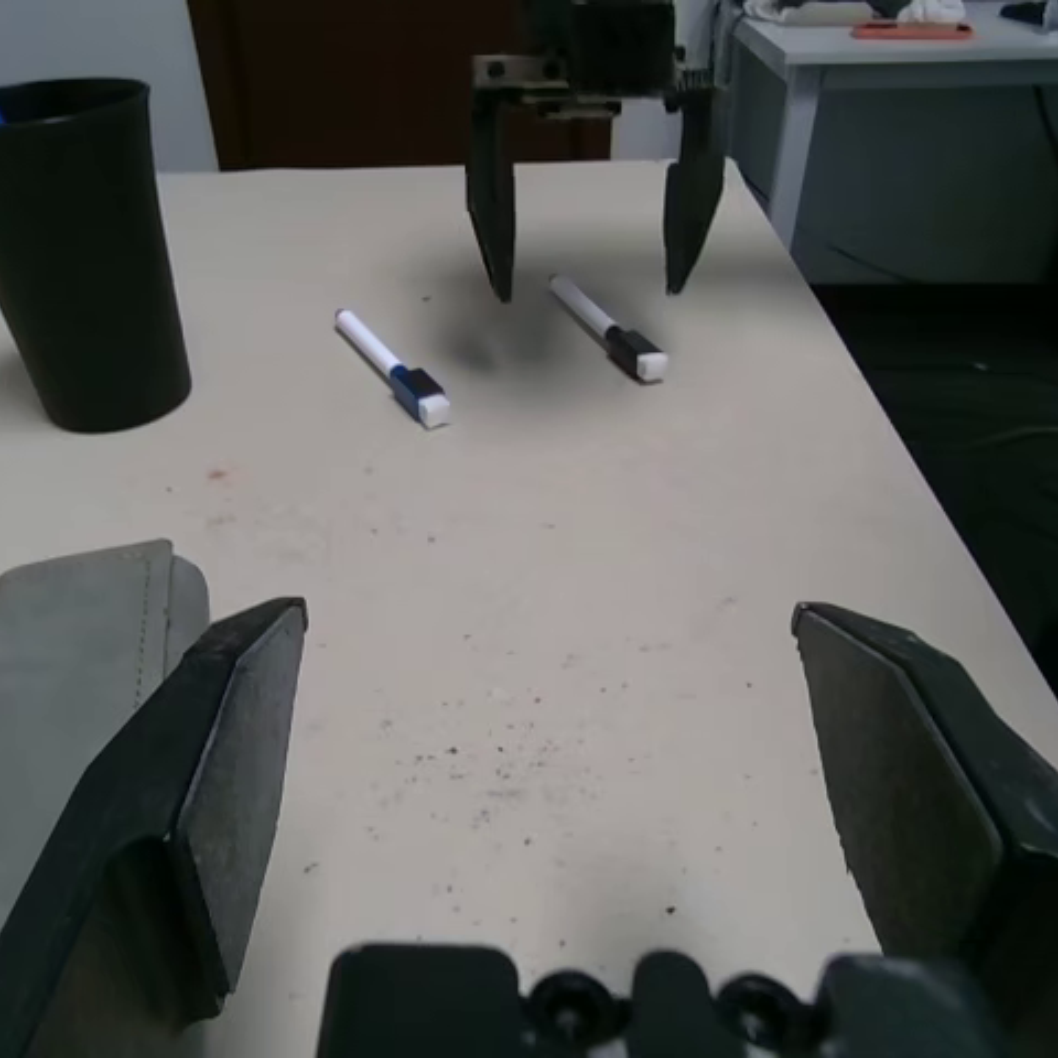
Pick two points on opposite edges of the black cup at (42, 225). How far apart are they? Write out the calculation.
Real size ≈ 13.1 cm
Endpoints: (22, 84), (71, 429)
Size in pixels = √((71 − 22)² + (429 − 84)²) = 348 px
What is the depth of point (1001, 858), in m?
0.07
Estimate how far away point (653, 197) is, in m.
0.54
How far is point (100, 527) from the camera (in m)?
0.29
